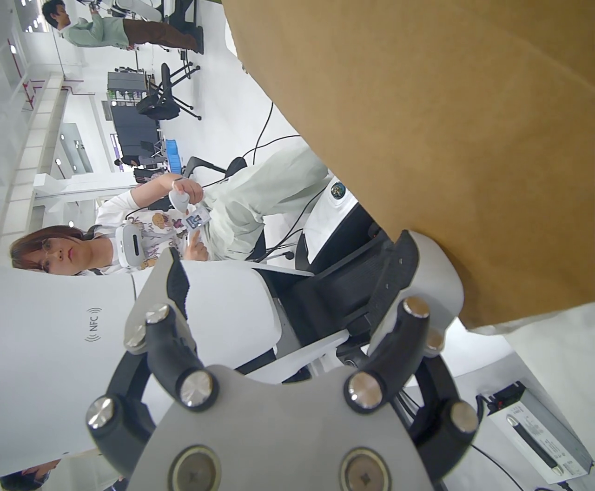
Measured in 3D, the distance from pixel (119, 389) to pixel (452, 447) is 3.8 inches.
Looking through the camera, pixel (162, 461) is about 1.8 inches away.
In camera coordinates, pixel (452, 447) has a depth of 2.0 inches.
Of pixel (167, 370) and pixel (482, 420), the one farther from the camera is pixel (482, 420).
